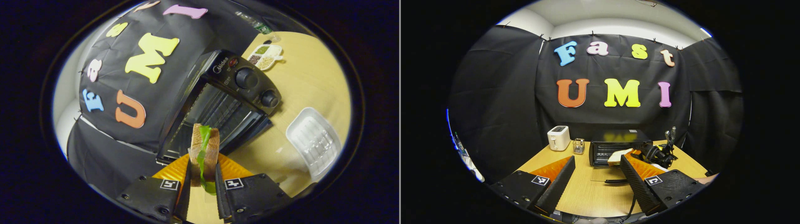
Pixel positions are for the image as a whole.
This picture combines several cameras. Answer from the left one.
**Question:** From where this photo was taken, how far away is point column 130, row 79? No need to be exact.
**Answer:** 517 mm

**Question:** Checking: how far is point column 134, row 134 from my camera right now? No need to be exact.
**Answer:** 777 mm

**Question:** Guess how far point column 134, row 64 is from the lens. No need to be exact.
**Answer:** 467 mm

